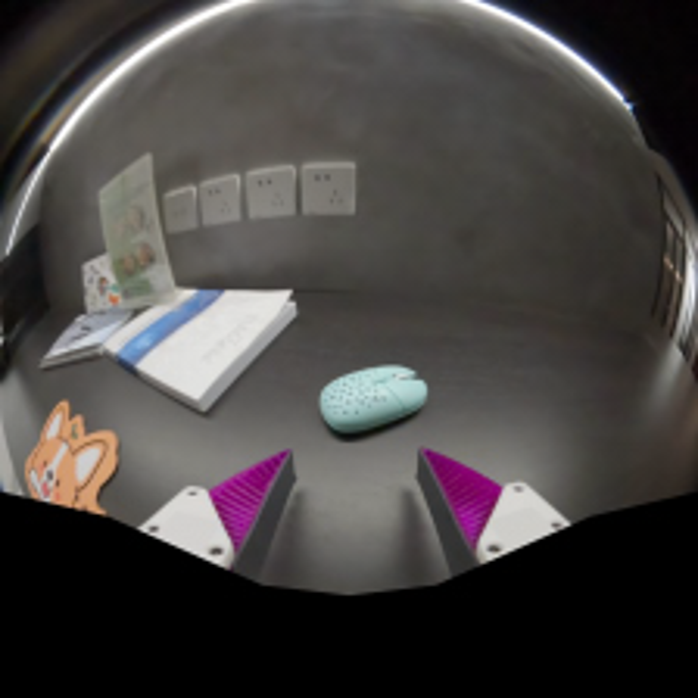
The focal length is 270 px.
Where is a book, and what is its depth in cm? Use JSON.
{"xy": [191, 347], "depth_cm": 31.2}
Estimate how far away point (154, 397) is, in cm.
26.6
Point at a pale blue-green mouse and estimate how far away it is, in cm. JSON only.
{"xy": [363, 400], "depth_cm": 23.6}
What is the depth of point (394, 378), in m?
0.256
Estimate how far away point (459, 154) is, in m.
0.331
